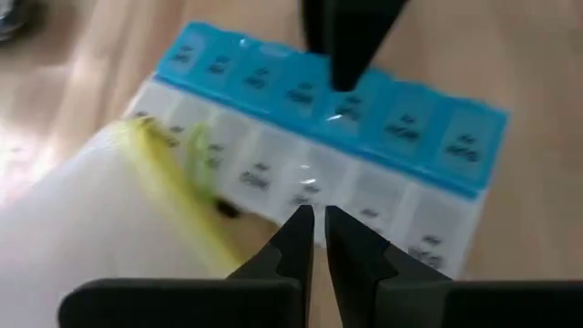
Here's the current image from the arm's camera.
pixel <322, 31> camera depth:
162 mm
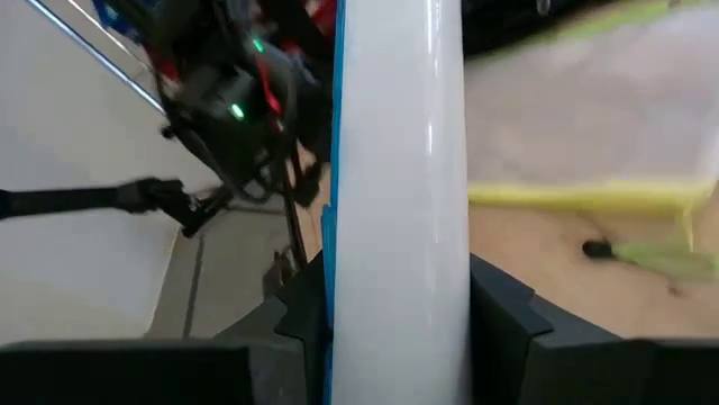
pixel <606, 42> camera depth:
345 mm
